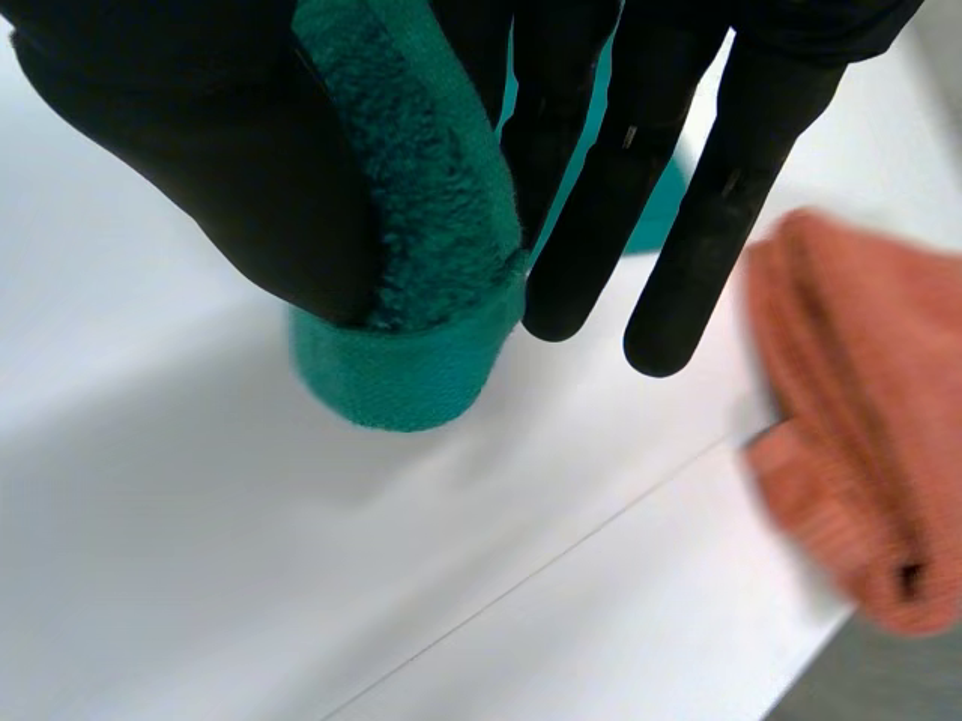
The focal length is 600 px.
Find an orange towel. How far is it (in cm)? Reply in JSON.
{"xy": [857, 422], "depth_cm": 30.2}
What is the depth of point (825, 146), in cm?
44.8
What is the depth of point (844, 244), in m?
0.335
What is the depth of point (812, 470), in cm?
30.2
